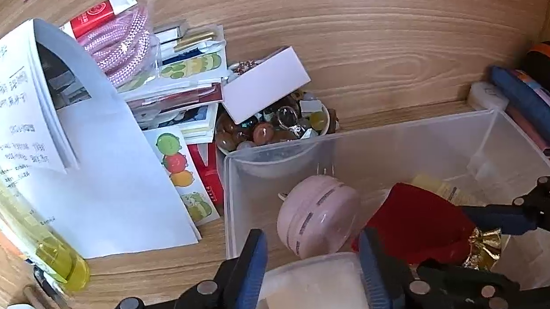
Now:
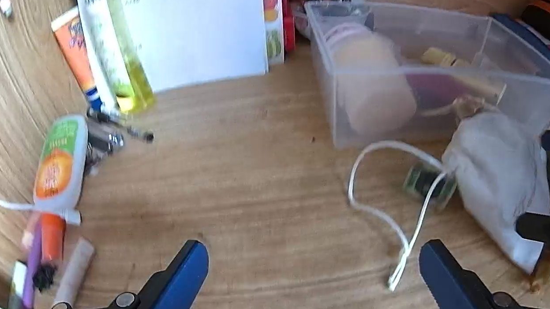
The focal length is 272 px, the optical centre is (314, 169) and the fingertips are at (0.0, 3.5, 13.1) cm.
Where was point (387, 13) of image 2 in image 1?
[349, 137]
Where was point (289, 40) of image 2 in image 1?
[220, 195]
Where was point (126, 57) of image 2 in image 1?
[40, 245]
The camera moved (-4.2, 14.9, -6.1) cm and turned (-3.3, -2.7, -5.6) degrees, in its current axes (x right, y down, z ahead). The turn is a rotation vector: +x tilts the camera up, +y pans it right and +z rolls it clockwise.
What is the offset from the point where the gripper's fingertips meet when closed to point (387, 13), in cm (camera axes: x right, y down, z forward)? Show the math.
Match in image 1: (349, 137)
Lens distortion: too large to triangulate
Depth ~ 26.4 cm
Right of the camera ~ 8.3 cm
Down from the camera ~ -17.7 cm
From the fingertips = (right, down, depth) - fingertips = (8.3, -17.7, 26.4) - (0.0, 3.5, 13.1) = (8.3, -21.2, 13.3) cm
Between the fingers? no
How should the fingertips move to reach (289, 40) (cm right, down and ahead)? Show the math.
Match in image 1: (220, 195)
Lens distortion: too large to triangulate
Depth ~ 28.5 cm
Right of the camera ~ -2.8 cm
Down from the camera ~ -14.7 cm
From the fingertips = (right, down, depth) - fingertips = (-2.8, -14.7, 28.5) - (0.0, 3.5, 13.1) = (-2.8, -18.2, 15.4) cm
Between the fingers? no
